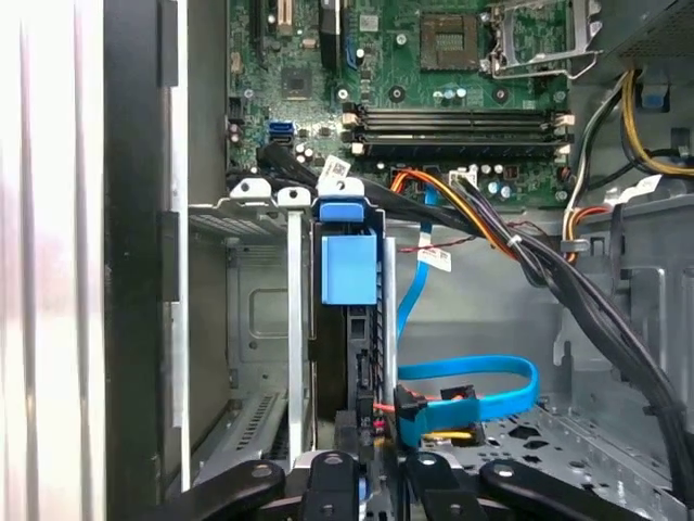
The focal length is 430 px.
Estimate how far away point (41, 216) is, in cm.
31.7
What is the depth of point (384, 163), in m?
0.301
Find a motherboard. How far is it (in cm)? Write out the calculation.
Position in the image: (384, 86)
Edges: (229, 104), (566, 104)
Apparent size = 566 - 229 = 337 px
Real size ≈ 24.0 cm
Distance = focal length * real size / apparent size = 430 * 24.0 / 337 = 30.6 cm
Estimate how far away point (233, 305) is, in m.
0.316
